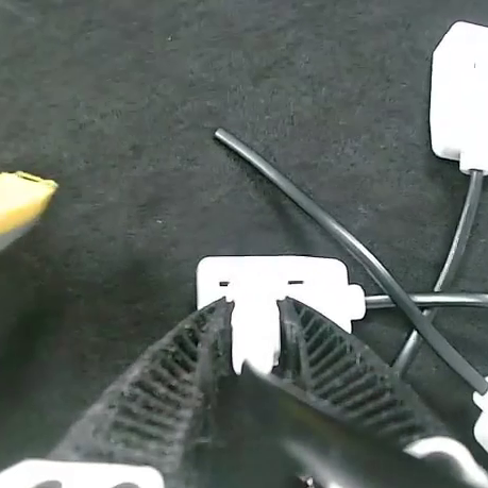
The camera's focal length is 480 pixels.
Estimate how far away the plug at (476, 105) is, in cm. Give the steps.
True size ~ 5.7 cm
Opposite edges: (474, 169), (480, 25)
Size in the image = sqrt((480 - 474)**2 + (169 - 25)**2) = 144 px
Distance from the camera = focal length * true size / size in the image = 480 * 5.7 / 144 = 19.0 cm
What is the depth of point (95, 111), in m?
0.179
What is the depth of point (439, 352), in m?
0.169
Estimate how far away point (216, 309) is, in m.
0.126
